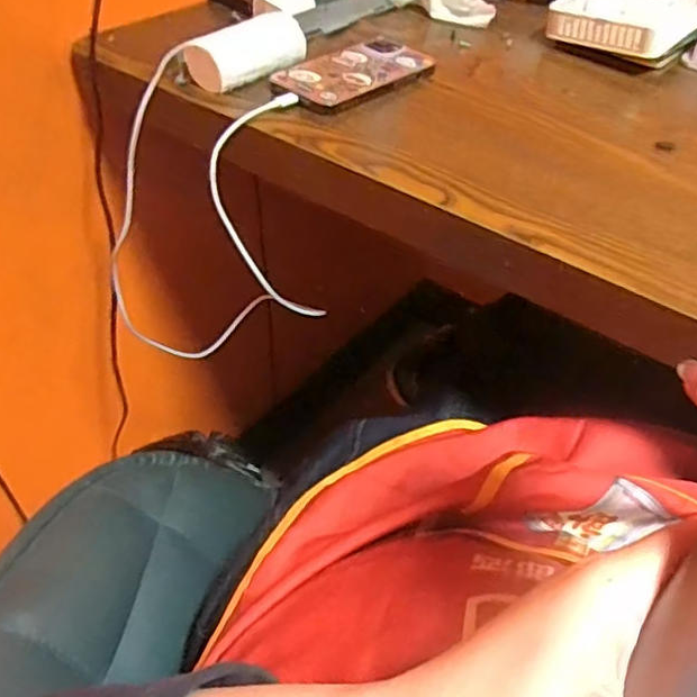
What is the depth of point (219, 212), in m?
0.532
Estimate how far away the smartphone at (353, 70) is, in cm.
54.8
